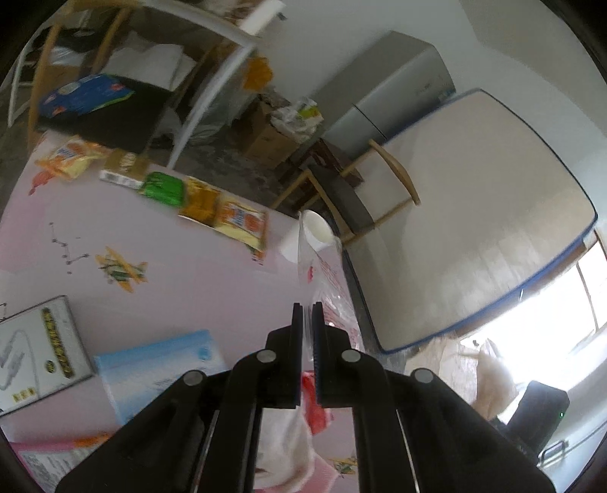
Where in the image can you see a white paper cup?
(311, 235)

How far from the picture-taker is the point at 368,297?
1.489 meters

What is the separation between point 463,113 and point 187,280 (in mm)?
2037

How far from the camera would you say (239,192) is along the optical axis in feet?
4.021

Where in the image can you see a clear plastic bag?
[326, 281]

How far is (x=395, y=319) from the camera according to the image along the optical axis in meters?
1.339

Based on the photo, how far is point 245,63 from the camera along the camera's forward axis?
3.269 ft

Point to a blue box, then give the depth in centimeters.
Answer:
(159, 368), 16.8 centimeters

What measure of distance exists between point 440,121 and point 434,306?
4.558 ft

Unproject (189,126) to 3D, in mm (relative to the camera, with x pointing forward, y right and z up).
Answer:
(764, -470, 525)

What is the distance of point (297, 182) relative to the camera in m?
1.085

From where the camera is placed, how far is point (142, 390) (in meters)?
0.143

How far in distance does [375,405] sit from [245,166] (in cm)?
153.0

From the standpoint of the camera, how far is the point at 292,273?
16.87 inches

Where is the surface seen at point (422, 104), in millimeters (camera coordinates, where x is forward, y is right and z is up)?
(1463, 993, 1267)

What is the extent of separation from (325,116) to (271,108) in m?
0.452

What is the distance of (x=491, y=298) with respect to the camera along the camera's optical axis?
984 mm

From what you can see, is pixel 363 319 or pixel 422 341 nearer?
pixel 422 341

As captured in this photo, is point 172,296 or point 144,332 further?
point 172,296

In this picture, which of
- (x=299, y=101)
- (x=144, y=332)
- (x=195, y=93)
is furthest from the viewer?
(x=299, y=101)

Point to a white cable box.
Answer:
(38, 353)
